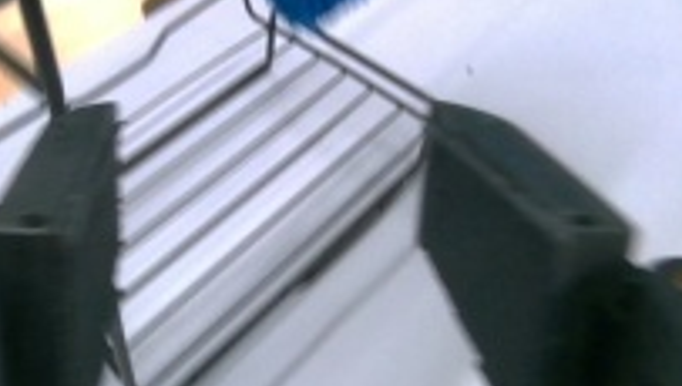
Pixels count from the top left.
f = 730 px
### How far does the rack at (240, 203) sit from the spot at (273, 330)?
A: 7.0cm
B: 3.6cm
A

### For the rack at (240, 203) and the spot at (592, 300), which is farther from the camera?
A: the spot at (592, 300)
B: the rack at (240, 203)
B

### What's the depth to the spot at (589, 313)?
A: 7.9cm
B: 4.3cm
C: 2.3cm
A

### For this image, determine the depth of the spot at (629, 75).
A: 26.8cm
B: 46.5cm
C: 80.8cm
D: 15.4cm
B

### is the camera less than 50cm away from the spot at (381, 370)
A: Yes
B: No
A

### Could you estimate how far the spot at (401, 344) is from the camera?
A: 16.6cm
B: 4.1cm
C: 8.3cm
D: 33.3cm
D

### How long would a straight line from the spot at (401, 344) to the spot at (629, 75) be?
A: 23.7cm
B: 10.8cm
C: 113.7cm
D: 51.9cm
A

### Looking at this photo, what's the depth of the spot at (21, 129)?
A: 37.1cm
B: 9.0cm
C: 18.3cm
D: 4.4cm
A

